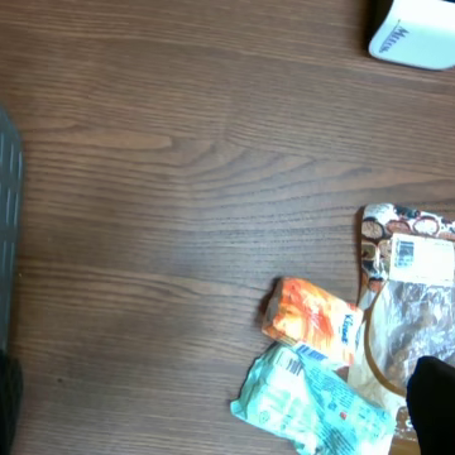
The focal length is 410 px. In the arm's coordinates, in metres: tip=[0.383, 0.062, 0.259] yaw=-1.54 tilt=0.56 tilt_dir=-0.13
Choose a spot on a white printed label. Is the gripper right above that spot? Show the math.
White printed label: pixel (421, 264)
Where the gripper would land: (180, 296)
Error right in the picture ≈ 0.199 m
Error up in the picture ≈ 0.028 m
Picture right, in the arm's axes = (cos(yaw), sin(yaw)) = (cos(-1.54), sin(-1.54)) = (0.031, -1.000)
Picture up, in the arm's axes = (-sin(yaw), cos(yaw)) = (1.000, 0.031)
Move = error right * picture right + error up * picture up = 0.199 * (0.031, -1.000) + 0.028 * (1.000, 0.031) = (0.034, -0.198) m
Target = tip + move = (0.383, 0.062) + (0.034, -0.198) = (0.417, -0.136) m
Distance to move = sqrt(0.034^2 + (-0.198)^2) = 0.201 m
Lined up (within 0.02 m)? 0.201 >= 0.02, so no
